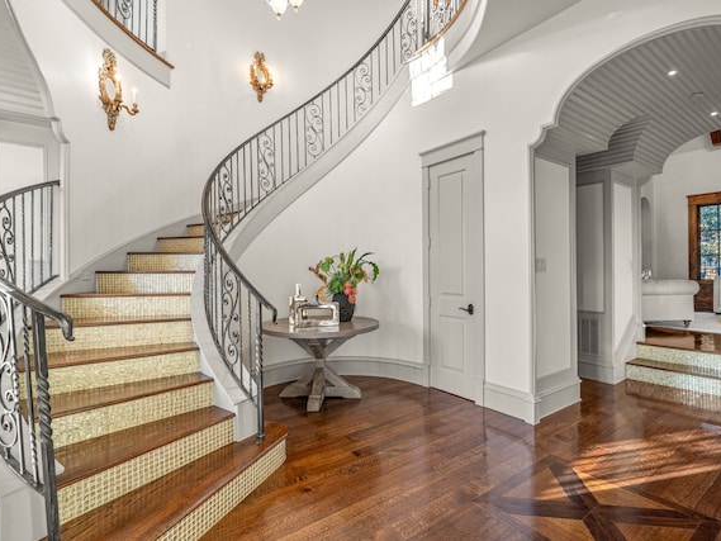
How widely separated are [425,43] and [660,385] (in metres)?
4.38

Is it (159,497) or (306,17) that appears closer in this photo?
(159,497)

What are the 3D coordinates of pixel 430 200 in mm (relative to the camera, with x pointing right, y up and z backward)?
(731, 728, -4192)

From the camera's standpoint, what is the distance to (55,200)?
3.93 metres

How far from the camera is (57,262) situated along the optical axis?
12.9ft

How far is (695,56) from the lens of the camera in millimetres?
2886

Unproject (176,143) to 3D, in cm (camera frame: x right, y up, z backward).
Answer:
(-219, 152, -488)

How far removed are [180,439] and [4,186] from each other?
11.7 feet

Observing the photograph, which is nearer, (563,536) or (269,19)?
(563,536)

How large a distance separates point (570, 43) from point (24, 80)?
4652 mm

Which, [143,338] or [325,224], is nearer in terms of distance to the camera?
[143,338]

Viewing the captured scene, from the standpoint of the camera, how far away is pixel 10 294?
1604mm

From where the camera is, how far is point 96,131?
403 centimetres

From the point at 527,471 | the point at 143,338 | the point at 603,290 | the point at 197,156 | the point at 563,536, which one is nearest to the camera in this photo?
the point at 563,536

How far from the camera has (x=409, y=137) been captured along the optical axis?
436cm

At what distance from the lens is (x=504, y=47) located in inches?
135

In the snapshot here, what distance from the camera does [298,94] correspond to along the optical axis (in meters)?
6.22

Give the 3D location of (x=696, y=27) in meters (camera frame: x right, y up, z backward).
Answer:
(2.07, 1.50, -2.44)

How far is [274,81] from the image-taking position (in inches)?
236

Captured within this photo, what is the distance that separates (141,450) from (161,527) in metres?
0.46

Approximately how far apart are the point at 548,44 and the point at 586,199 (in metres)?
2.00

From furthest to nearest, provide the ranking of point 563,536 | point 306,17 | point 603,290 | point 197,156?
point 306,17 → point 197,156 → point 603,290 → point 563,536

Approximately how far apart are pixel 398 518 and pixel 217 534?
2.92 ft
